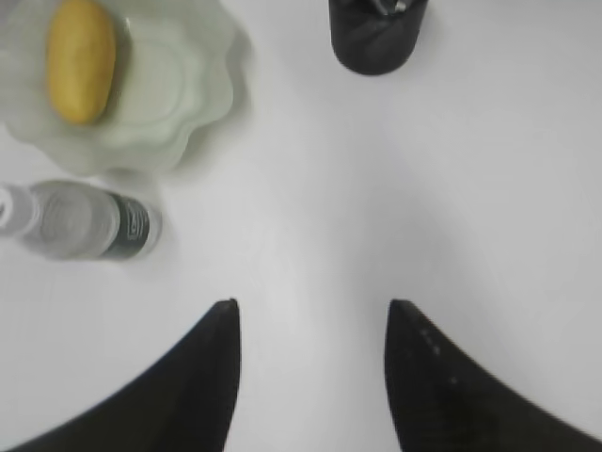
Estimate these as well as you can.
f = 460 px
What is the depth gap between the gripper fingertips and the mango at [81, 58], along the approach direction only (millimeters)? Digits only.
310
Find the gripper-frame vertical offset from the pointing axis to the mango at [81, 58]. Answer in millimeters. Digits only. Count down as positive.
-50
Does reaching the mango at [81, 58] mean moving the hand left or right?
left
